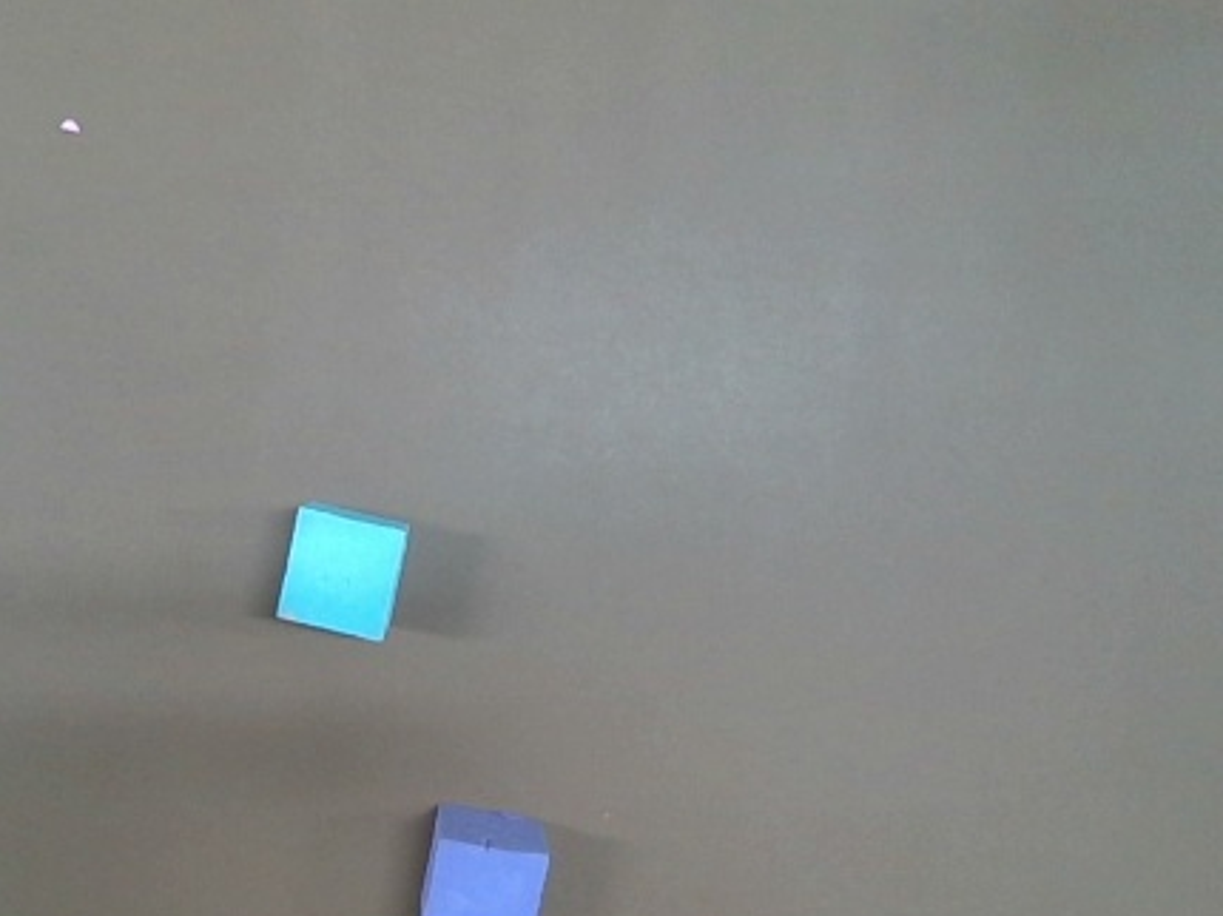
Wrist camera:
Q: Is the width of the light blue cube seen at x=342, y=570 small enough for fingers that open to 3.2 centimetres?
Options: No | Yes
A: No
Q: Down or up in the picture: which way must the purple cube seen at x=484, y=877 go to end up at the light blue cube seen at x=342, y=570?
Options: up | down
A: up
